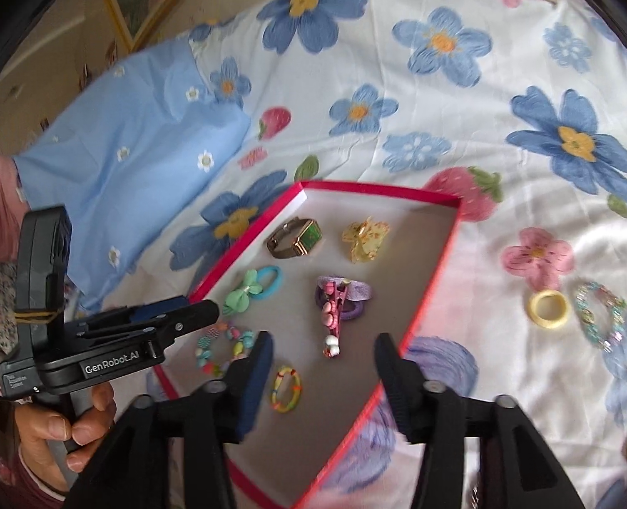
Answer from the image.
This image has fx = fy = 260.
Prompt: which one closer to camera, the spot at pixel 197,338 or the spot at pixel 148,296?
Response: the spot at pixel 197,338

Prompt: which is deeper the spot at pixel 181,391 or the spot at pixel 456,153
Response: the spot at pixel 456,153

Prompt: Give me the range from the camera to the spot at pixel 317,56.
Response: 428 millimetres

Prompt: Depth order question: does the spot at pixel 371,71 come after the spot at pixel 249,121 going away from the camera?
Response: no

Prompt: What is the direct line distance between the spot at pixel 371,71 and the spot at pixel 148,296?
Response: 582 millimetres

